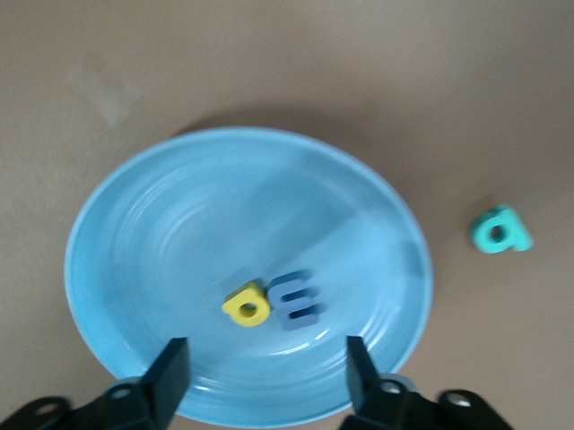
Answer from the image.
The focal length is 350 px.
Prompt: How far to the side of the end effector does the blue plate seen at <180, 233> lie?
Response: Left 5.1 cm.

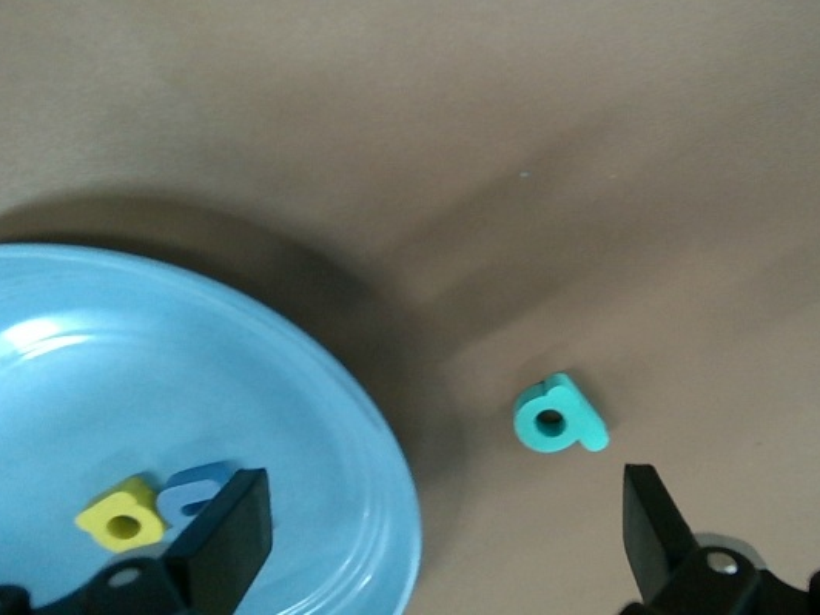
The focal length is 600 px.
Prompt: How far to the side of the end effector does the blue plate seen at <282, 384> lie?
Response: Left 5.6 cm.

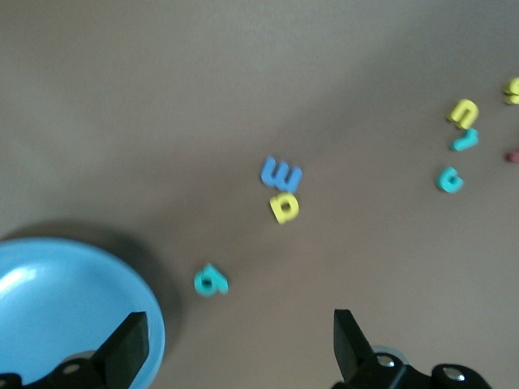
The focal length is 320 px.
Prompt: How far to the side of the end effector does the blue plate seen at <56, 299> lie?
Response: Left 18.2 cm.

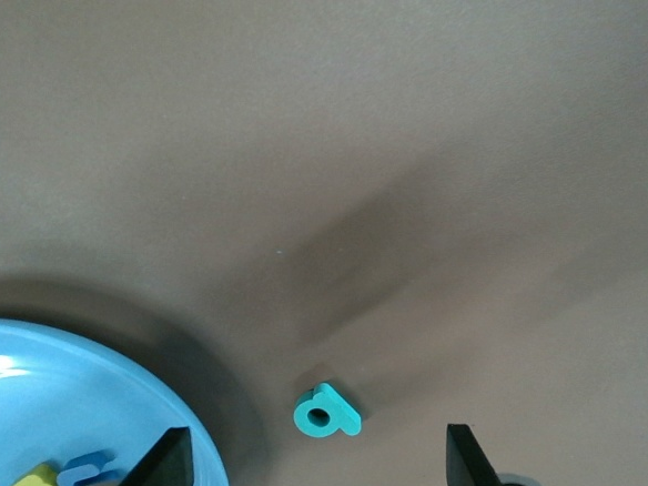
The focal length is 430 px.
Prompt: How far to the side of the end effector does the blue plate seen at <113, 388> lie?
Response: Left 10.1 cm.

